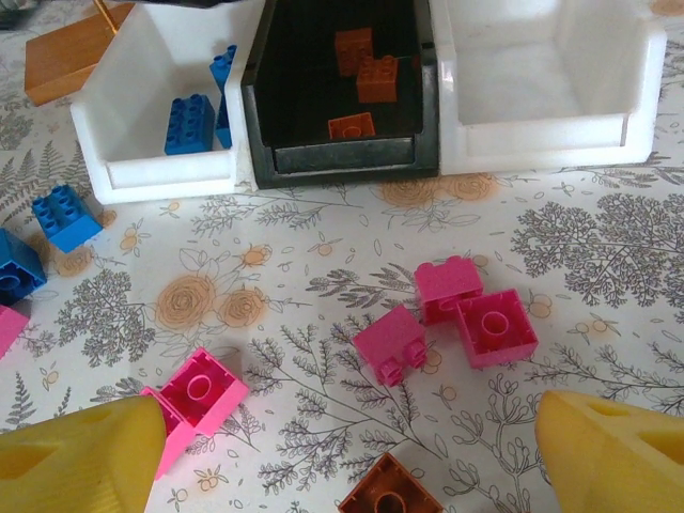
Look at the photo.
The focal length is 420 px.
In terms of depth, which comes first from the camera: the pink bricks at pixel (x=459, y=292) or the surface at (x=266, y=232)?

The pink bricks at pixel (x=459, y=292).

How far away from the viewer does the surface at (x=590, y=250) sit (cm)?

Approximately 25cm.

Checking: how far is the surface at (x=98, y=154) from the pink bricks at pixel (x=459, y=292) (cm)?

Approximately 26cm.

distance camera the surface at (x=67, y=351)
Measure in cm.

Approximately 27cm.

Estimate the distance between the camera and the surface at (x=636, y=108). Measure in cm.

Approximately 24cm.

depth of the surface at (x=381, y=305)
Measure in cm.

Approximately 25cm.

